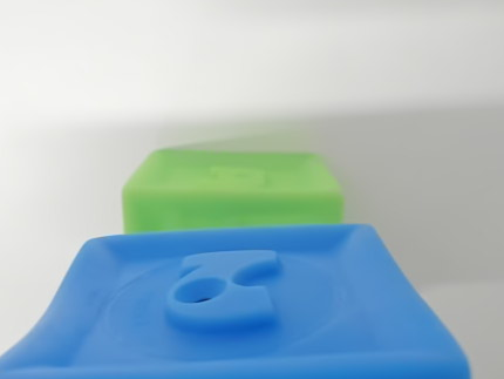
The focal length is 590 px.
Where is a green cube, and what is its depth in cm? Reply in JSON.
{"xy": [232, 191], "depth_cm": 14.2}
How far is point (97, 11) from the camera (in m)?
0.18
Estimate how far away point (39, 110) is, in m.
0.19
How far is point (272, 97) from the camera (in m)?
0.18
